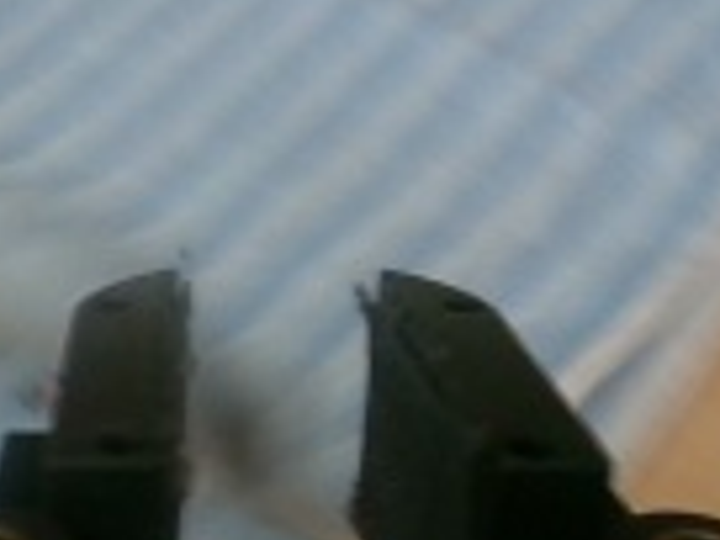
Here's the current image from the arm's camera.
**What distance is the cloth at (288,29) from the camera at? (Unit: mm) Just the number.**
294

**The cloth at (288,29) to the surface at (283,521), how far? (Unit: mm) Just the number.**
133

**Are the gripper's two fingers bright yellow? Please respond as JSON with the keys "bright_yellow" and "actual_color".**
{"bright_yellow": false, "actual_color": "black"}

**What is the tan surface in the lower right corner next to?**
The tan surface is next to the edge of the cloth.

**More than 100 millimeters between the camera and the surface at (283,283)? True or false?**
True

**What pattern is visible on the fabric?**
Blue and white stripes

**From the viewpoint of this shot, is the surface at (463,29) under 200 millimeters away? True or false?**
False

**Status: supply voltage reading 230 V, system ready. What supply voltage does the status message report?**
230 V

